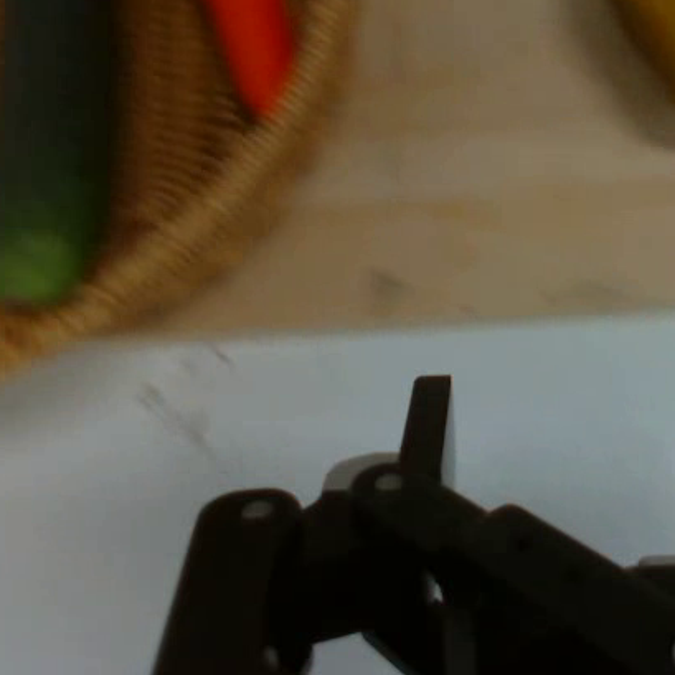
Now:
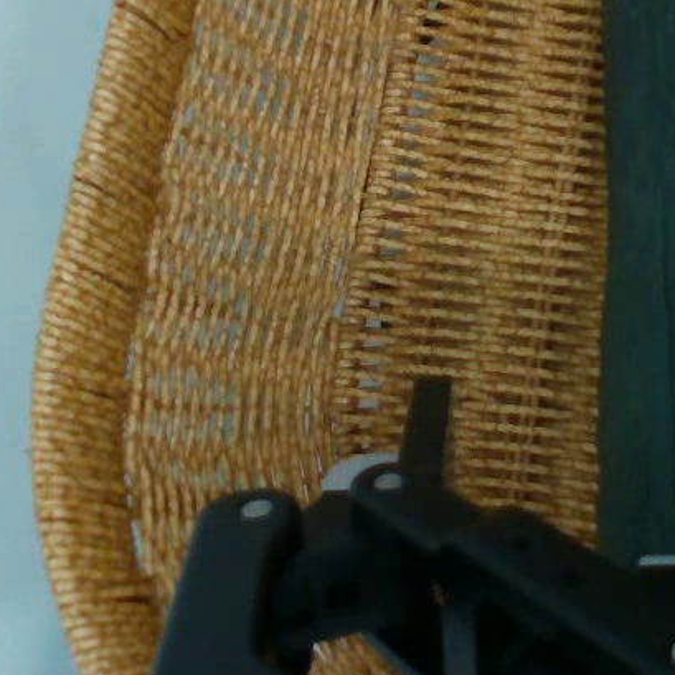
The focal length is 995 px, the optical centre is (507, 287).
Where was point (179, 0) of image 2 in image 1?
out of view
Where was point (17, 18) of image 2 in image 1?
out of view
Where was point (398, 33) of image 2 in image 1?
out of view
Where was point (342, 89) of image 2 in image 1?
out of view
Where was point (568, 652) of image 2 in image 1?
on the gripper
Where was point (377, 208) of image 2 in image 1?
out of view
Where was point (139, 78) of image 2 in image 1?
out of view
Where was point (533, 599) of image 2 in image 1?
on the gripper
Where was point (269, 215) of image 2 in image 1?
out of view
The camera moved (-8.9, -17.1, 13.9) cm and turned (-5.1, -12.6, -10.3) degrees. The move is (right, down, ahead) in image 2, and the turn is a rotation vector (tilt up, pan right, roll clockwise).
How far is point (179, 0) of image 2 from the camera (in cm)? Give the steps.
Match in image 1: out of view, so can't triangulate
Depth ≈ 26.7 cm
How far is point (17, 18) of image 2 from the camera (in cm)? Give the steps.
Match in image 1: out of view, so can't triangulate
Depth ≈ 37.4 cm
